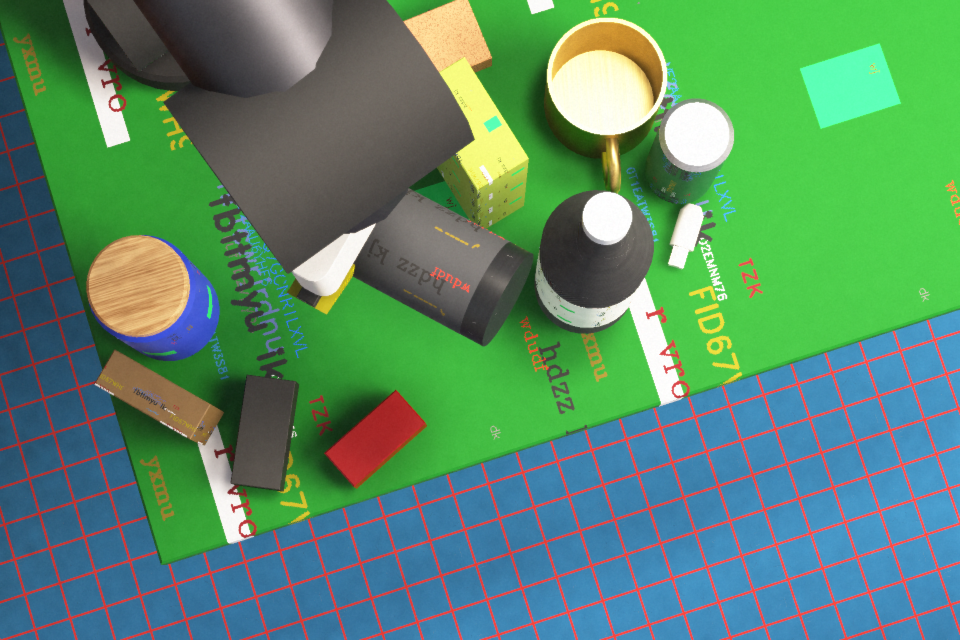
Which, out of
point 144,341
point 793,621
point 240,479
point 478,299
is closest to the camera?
point 478,299

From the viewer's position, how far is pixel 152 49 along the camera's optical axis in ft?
4.790

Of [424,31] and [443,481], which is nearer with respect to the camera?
[424,31]

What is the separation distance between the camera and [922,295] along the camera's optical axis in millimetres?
1549

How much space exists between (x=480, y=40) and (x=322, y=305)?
439 millimetres

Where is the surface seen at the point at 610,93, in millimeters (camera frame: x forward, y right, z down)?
(1564, 100, -174)

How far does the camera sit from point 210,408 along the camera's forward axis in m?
1.472

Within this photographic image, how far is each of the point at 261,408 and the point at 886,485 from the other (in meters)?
0.965

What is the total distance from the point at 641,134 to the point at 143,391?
414 mm

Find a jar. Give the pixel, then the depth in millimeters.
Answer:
(152, 297), 1396 millimeters

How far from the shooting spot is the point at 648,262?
4.460 feet

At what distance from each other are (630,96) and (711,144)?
0.153 metres

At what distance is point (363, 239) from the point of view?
1.162 meters

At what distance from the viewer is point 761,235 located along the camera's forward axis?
155.5 centimetres

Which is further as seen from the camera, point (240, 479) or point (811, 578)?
point (811, 578)

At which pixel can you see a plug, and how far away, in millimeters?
[685, 234], 1542 millimeters

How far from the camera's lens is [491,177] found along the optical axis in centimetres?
137.6

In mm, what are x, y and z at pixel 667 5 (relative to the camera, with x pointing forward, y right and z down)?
(1577, 145, -243)

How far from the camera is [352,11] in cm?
97.6
